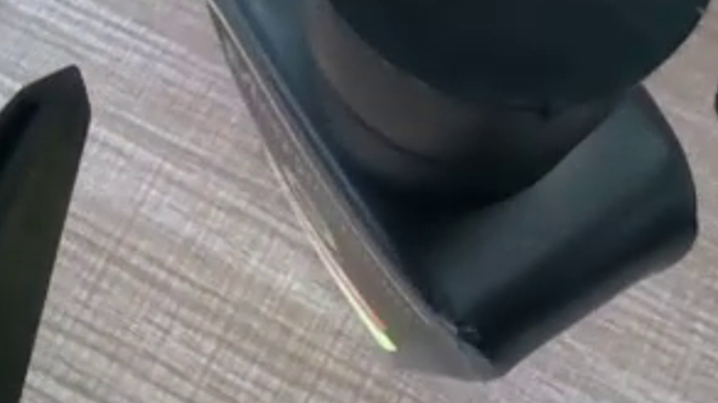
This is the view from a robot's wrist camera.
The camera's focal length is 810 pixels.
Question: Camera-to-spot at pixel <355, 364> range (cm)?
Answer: 18 centimeters.

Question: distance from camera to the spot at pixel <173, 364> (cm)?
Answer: 18 centimeters.

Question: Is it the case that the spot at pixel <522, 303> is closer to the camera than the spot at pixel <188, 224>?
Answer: Yes.

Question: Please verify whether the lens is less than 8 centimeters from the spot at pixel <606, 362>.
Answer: No.

